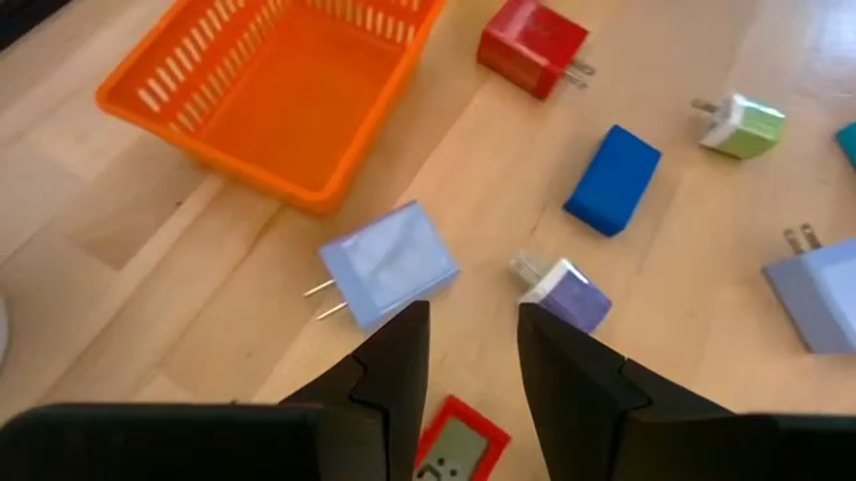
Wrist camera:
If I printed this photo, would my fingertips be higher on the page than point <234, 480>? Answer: yes
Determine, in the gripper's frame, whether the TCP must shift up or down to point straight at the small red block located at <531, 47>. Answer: up
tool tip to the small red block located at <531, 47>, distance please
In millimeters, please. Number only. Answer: 212
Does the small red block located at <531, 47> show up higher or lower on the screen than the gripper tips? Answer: higher
